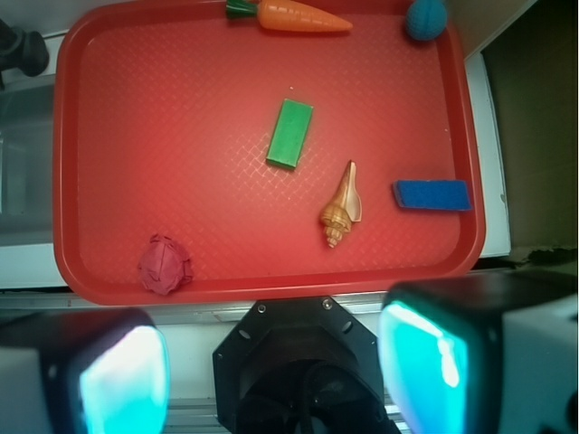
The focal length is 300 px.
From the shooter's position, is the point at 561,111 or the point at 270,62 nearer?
the point at 561,111

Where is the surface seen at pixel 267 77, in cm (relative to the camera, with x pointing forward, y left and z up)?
(29.6, 0.8, 14.5)

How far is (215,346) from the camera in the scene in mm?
280

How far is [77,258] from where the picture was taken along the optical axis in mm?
277

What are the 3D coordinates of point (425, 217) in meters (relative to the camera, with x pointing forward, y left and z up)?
(0.292, -0.149, 0.004)

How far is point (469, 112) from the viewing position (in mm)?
280

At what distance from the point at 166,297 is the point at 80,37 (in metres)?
0.281

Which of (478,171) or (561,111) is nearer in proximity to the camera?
(561,111)

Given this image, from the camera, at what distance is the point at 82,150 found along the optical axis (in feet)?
0.938

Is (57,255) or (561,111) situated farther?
(57,255)

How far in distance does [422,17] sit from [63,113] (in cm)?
36.0

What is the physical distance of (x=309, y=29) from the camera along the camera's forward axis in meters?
0.285

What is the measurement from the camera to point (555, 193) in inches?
9.29

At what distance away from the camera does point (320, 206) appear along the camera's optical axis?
291mm

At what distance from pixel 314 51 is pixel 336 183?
5.41 inches

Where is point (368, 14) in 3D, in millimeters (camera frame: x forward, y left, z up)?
(297, -98, 216)

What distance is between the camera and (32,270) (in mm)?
286

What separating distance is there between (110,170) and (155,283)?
0.122 m

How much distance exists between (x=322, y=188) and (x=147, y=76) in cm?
20.8

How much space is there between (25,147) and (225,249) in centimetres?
24.0

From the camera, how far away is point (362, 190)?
292mm
